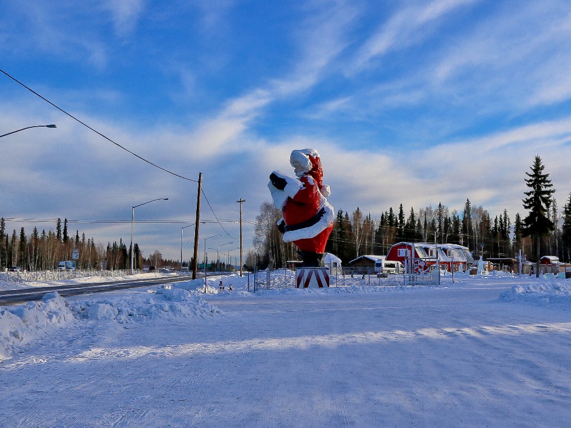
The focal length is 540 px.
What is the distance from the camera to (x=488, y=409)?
6.01m

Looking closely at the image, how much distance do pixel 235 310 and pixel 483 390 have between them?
14.2m

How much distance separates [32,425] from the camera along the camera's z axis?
232 inches

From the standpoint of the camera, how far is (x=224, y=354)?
10.2 m

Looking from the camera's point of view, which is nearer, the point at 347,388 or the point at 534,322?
the point at 347,388

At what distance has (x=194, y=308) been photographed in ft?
58.6

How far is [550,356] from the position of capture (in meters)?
8.95

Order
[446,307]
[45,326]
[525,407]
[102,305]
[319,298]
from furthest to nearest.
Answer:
[319,298] → [446,307] → [102,305] → [45,326] → [525,407]

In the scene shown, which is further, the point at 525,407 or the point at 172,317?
the point at 172,317

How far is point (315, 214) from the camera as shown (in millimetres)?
32822

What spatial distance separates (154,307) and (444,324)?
8.59 m

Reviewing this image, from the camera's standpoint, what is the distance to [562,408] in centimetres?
590

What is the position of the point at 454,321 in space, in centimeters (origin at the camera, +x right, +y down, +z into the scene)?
(471, 297, 1458)

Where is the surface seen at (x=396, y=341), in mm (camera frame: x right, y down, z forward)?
(2361, 2663, 11197)

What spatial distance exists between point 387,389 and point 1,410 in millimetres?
4462

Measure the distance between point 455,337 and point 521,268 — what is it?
5231 cm

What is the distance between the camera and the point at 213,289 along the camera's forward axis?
31813 millimetres

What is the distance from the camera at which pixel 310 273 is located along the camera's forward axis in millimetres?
33097

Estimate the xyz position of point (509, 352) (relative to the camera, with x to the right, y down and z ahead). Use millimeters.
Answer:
(4102, 2522, 9513)

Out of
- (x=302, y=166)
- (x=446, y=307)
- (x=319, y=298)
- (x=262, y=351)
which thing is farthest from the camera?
(x=302, y=166)

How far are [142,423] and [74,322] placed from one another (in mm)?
9356

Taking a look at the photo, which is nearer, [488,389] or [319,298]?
[488,389]

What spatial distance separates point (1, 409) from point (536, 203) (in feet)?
204
